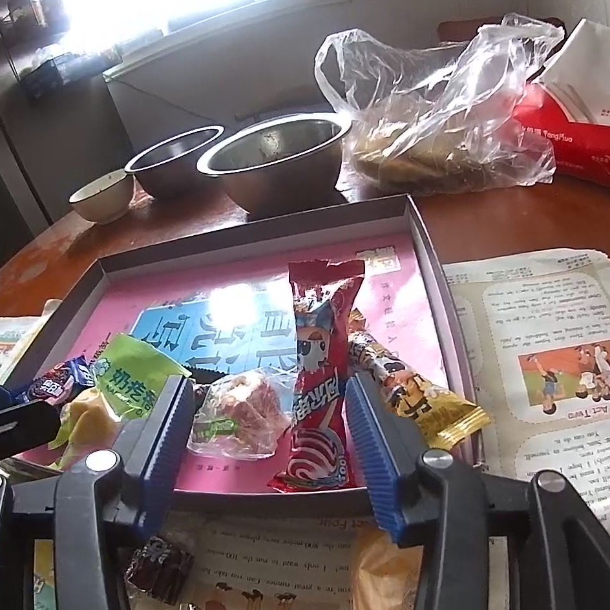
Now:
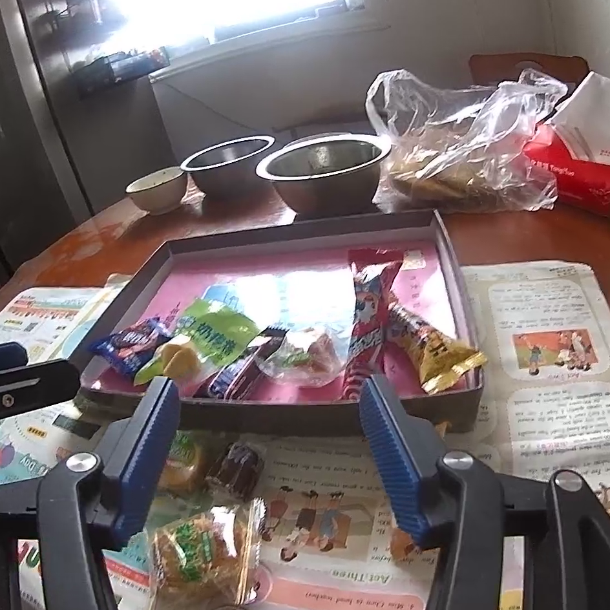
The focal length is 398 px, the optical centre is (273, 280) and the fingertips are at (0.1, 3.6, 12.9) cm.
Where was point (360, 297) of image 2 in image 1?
[303, 335]
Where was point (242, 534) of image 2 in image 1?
out of view
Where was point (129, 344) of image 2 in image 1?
[45, 396]
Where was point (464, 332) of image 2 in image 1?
[454, 364]
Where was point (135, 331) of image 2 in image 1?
[52, 378]
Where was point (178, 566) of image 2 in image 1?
out of view
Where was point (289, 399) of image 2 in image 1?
[218, 482]
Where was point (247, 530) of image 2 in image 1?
out of view
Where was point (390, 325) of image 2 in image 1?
[350, 368]
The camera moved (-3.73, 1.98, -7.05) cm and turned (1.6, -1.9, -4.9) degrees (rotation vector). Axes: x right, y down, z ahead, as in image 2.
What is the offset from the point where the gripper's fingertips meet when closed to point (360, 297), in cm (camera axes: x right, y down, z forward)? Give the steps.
Same point in image 1: (303, 335)
Lens distortion: small
Corrected for the turn = (303, 335) rotated by (-1.6, 1.9, 4.9) degrees = (311, 349)
Disparity in y = 349 - 297 = 52 px
Pixels from centre = 349 - 280 = 69 px
Depth = (focal length * move down - pixels from centre * move ahead) / disparity = (398 * 1.98 - 69 * (-7.05)) / 52 = (788.04 - (-486.45)) / 52 = 1274.49 / 52 = 24.5 cm
Right of the camera = (x - centre x) * depth / focal length = (360 - 273) * 24.5 / 398 = 5.4 cm
Down from the camera = (y - centre y) * depth / focal length = (297 - 280) * 24.5 / 398 = 1.0 cm
From the fingertips = (right, down, depth) - fingertips = (5.4, 1.0, 24.5) - (0.1, 3.6, 12.9) = (5.3, -2.6, 11.6) cm
Would closing now pinch that exact spot? no
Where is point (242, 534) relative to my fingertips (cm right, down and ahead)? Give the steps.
Same point in image 1: out of view, so can't triangulate
Estimated depth ≈ 16.5 cm
Right of the camera ≈ -1.5 cm
Down from the camera ≈ 12.3 cm
From the fingertips = (right, down, depth) - fingertips = (-1.5, 12.3, 16.5) - (0.1, 3.6, 12.9) = (-1.6, 8.7, 3.6) cm
Would closing now pinch that exact spot? no
